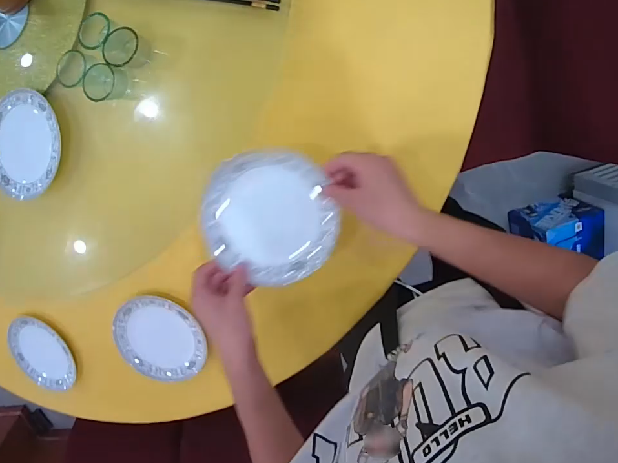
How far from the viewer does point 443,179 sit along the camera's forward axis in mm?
589

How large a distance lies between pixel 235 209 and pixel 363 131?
0.717 ft

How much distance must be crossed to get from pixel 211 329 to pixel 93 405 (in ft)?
1.376

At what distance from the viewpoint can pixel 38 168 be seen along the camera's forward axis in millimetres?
511

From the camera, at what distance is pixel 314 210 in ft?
1.569

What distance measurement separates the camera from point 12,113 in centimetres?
48.8

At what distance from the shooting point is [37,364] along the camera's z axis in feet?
2.132

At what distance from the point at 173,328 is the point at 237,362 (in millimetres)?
227

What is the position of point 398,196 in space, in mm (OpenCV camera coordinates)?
(94, -37, 413)

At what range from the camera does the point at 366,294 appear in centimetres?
63.3

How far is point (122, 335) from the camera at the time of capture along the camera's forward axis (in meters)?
0.632

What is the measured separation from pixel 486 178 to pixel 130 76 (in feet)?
4.338

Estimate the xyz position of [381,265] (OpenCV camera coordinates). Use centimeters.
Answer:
(11.4, 5.5, 62.8)

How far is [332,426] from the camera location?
362 mm

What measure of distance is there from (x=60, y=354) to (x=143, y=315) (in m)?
0.232

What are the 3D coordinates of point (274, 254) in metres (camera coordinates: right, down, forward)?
(-0.044, 0.029, 0.503)

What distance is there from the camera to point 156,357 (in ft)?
2.150
